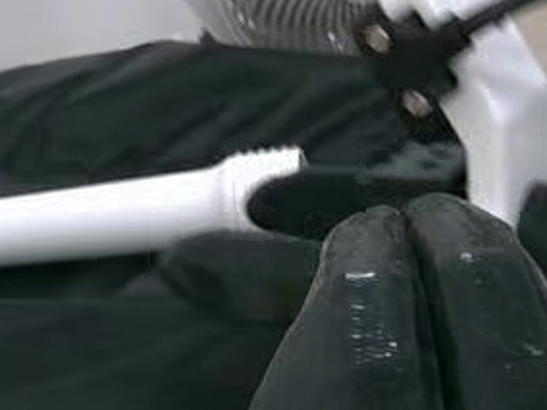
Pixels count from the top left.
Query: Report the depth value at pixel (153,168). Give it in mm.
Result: approximately 421 millimeters
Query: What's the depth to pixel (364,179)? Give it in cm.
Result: approximately 26.3 centimeters
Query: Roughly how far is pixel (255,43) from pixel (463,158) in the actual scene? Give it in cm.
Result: approximately 40.3 centimeters
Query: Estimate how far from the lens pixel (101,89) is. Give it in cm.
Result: approximately 49.7 centimeters
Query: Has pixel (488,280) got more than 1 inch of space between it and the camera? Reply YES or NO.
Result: YES
